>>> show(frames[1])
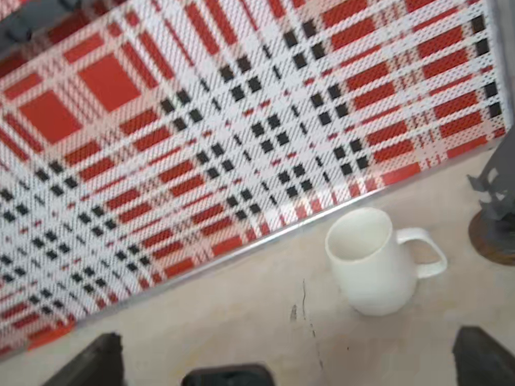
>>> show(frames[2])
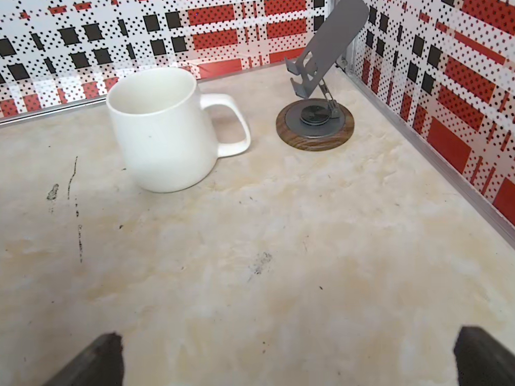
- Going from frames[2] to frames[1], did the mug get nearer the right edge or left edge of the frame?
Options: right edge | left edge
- right edge
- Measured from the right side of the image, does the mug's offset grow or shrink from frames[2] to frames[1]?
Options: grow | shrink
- shrink
